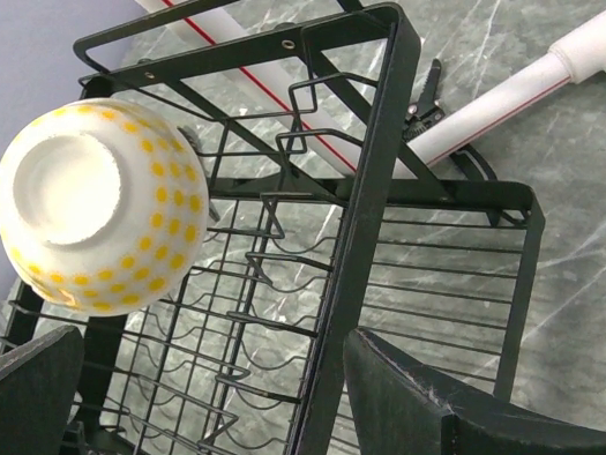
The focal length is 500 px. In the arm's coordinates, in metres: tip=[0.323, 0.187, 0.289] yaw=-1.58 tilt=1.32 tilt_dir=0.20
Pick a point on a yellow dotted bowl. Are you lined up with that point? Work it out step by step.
Yellow dotted bowl: pixel (102, 199)
Going straight down, the gripper lands at: (477, 416)
Gap right in the image ~ -0.077 m
Gap up in the image ~ 0.079 m
Image right, in the arm's axes = (cos(yaw), sin(yaw)) = (cos(-1.58), sin(-1.58)) = (-0.009, -1.000)
Image up, in the arm's axes = (-sin(yaw), cos(yaw)) = (1.000, -0.009)
Move = gap right * image right + gap up * image up = -0.077 * (-0.009, -1.000) + 0.079 * (1.000, -0.009) = (0.080, 0.076) m
Target = tip + move = (0.323, 0.187) + (0.080, 0.076) = (0.403, 0.263) m
Distance to move = sqrt(0.080**2 + 0.076**2) = 0.110 m
Lined up (within 0.02 m)? 0.110 >= 0.02, so no
